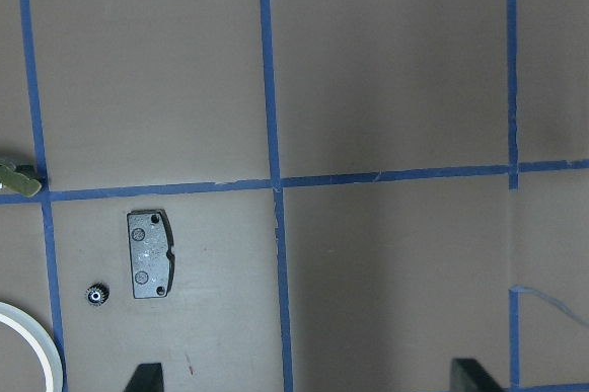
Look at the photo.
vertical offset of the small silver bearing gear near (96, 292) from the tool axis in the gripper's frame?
70 mm down
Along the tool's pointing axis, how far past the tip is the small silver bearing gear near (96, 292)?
320 mm
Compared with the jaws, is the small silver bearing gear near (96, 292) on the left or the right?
left
